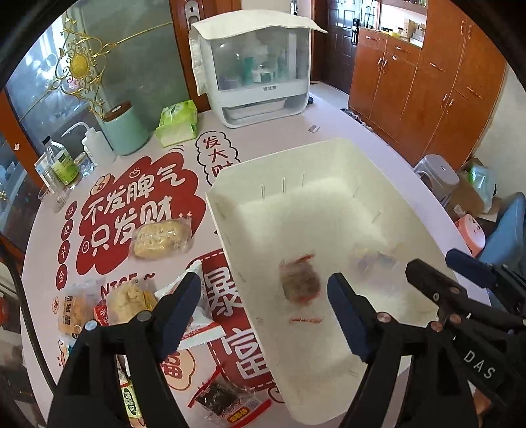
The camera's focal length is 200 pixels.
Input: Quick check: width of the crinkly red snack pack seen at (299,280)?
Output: Approximately 5.3 centimeters.
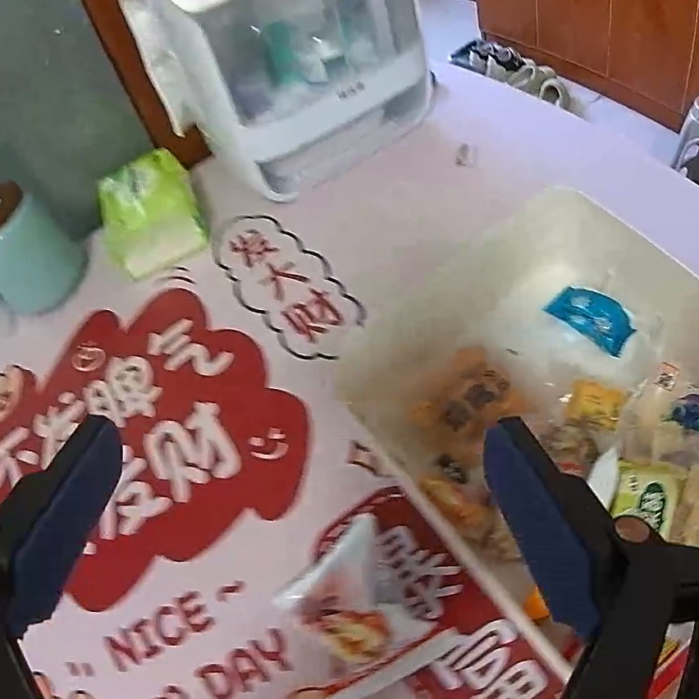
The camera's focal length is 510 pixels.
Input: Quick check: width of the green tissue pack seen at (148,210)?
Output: Approximately 10.5 centimeters.
